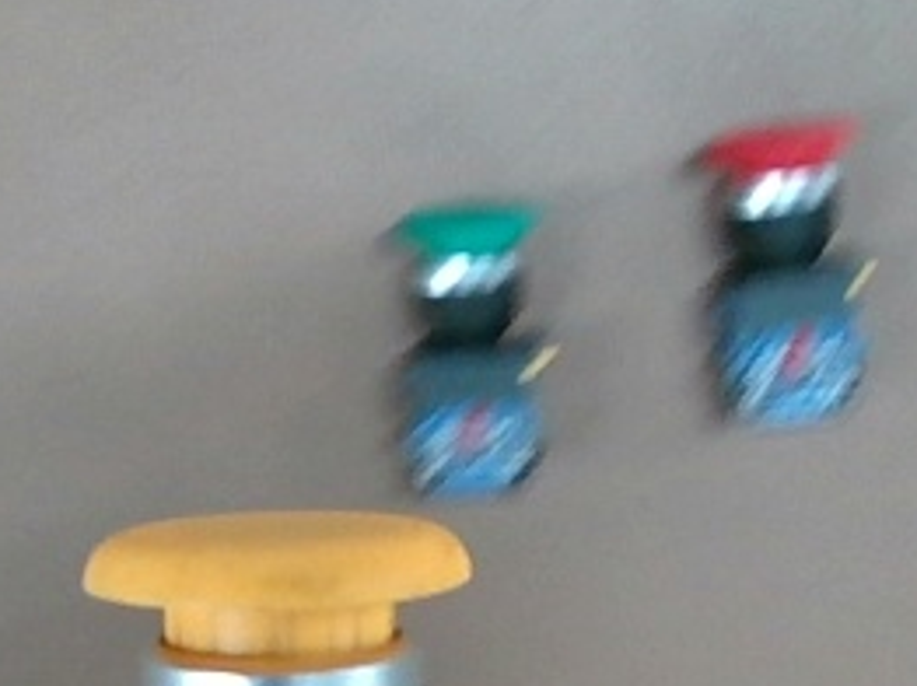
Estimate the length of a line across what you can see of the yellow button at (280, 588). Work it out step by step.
True size: about 4.1 cm
Edge pixels: (85, 588), (456, 588)
Size in the image = 456 - 85 = 371 px
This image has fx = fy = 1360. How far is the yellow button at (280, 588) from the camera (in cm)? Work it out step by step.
Depth = focal length * true size / size in the image = 1360 * 4.1 / 371 = 15.0 cm
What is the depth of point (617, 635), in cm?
43.0
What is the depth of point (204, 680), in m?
0.14
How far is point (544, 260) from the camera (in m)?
0.40
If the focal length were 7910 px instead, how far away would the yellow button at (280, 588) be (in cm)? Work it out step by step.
Depth = focal length * true size / size in the image = 7910 * 4.1 / 371 = 87.4 cm
